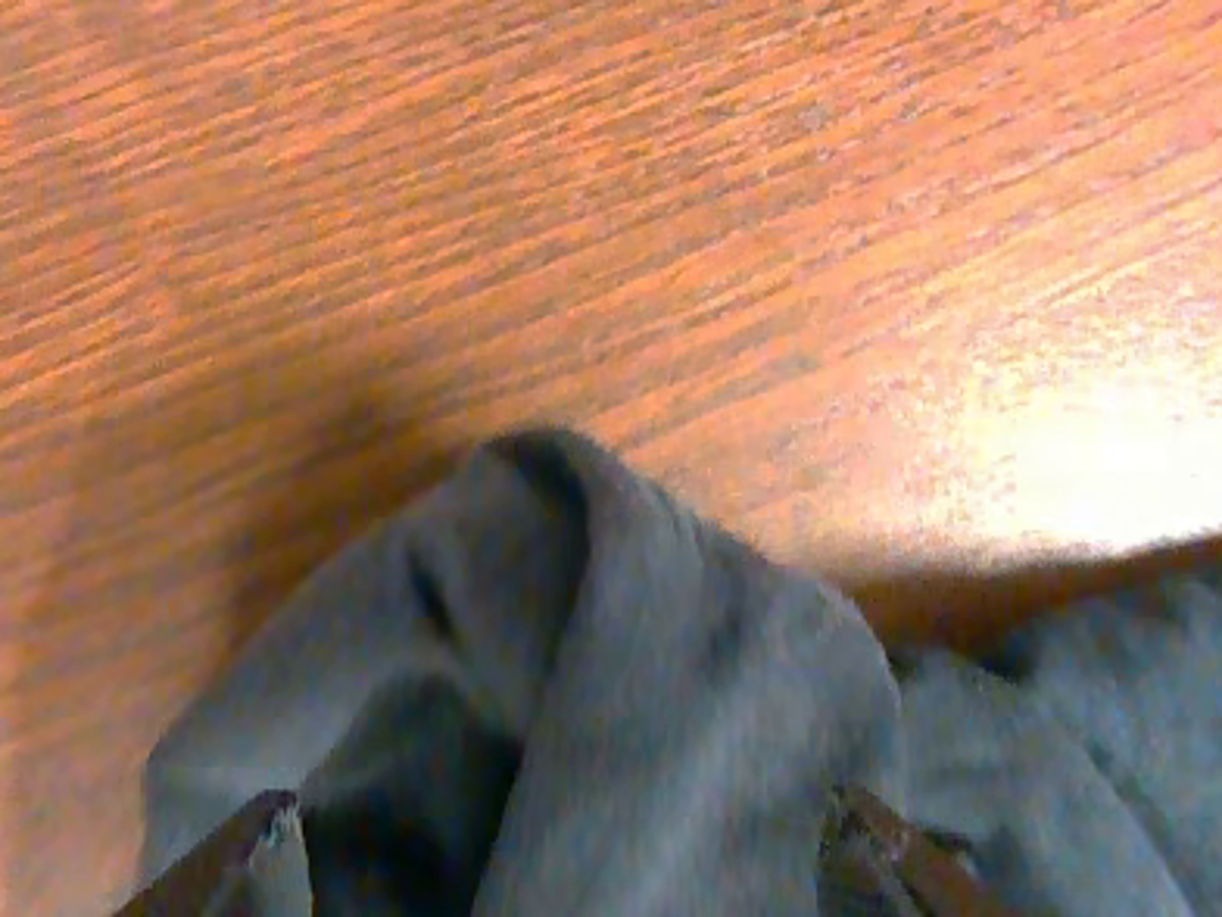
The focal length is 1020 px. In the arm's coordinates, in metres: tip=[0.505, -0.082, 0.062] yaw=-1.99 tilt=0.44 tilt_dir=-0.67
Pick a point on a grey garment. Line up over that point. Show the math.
Grey garment: at (562, 703)
Going straight down, the gripper lands at: (532, 741)
Error right in the picture ≈ 0.003 m
Error up in the picture ≈ 0.005 m
Picture right, in the arm's axes = (cos(yaw), sin(yaw)) = (cos(-1.99), sin(-1.99)) = (-0.407, -0.913)
Picture up, in the arm's axes = (-sin(yaw), cos(yaw)) = (0.913, -0.407)
Move = error right · picture right + error up · picture up = 0.003 · (-0.407, -0.913) + 0.005 · (0.913, -0.407) = (0.003, -0.005) m
Target = tip + move = (0.505, -0.082) + (0.003, -0.005) = (0.508, -0.087) m
Length of the move = √(0.003² + (-0.005)²) = 0.006 m
Lined up to begin with (within 0.02 m)? 0.006 < 0.02, so yes
